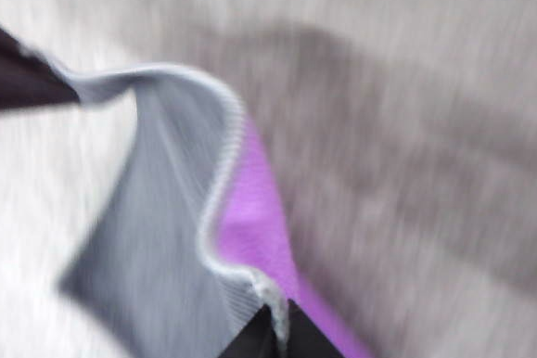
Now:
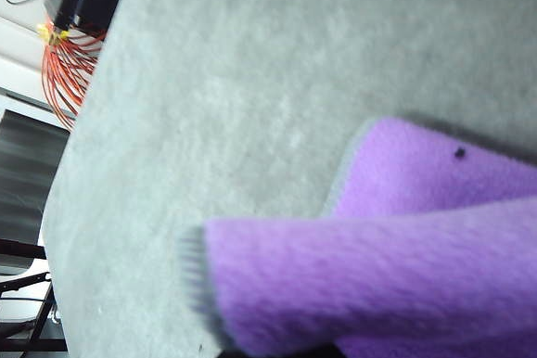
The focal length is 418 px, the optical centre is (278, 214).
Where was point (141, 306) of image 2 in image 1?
[2, 257]
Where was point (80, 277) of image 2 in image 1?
out of view
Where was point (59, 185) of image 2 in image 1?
out of view
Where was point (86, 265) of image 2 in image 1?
out of view
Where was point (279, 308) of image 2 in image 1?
moved
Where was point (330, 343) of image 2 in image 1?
on the gripper
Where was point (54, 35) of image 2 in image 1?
out of view
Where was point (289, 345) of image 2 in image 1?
on the gripper
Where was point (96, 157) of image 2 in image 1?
out of view
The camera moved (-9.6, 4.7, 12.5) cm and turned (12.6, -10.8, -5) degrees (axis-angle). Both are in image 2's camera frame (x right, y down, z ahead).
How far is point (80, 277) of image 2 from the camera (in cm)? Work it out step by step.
Match in image 1: out of view, so can't triangulate
Depth ~ 44.9 cm
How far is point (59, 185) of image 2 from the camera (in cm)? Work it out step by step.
Match in image 1: out of view, so can't triangulate
Depth ~ 59.6 cm
